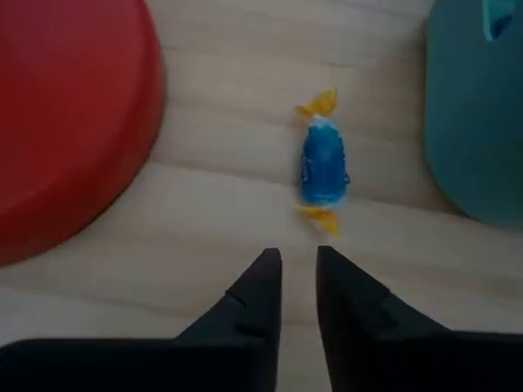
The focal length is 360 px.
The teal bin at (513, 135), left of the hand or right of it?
Right

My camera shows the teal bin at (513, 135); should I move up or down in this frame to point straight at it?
Up

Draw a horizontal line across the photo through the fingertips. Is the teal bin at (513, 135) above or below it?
Above

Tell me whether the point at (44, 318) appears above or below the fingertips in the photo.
Below

